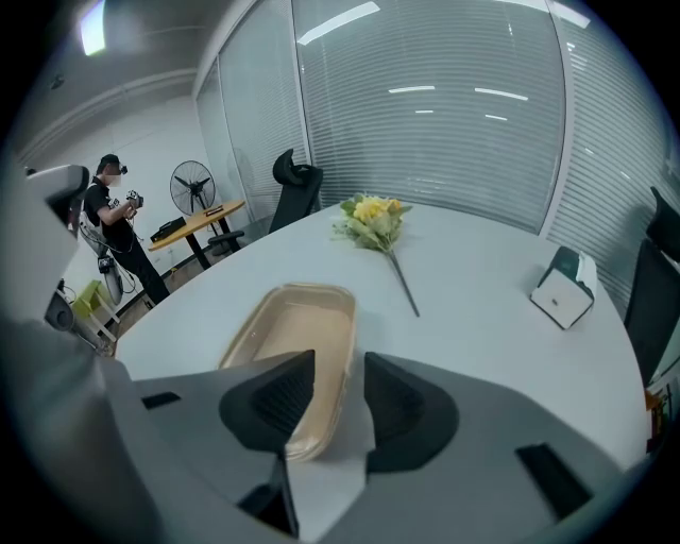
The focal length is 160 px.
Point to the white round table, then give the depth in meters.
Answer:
(478, 351), 0.140 meters

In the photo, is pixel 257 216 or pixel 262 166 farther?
pixel 257 216

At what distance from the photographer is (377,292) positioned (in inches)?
9.21

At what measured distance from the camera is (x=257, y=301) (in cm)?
24.4

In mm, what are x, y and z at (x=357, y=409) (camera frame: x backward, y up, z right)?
(-120, -124, 14)

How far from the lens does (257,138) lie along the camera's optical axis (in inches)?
36.03

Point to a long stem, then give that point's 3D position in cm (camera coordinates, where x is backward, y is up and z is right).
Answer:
[403, 281], at (-23.9, -1.2, 9.4)

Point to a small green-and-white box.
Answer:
(563, 287)

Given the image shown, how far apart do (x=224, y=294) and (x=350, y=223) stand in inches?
11.66

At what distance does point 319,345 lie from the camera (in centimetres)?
16.8

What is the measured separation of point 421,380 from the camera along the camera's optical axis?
0.209 ft

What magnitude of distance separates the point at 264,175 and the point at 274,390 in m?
1.48

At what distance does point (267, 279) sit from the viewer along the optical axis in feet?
0.94

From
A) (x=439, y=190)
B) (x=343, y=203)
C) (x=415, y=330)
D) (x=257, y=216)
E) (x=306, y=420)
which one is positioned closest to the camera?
(x=306, y=420)

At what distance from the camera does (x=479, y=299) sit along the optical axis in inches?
7.76

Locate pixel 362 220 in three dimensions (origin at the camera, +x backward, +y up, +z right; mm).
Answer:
(-330, 112, 43)

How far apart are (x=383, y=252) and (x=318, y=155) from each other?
768mm

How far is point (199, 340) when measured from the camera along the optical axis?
183mm

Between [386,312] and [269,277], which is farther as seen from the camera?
[269,277]

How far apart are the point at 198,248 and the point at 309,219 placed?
1207 mm
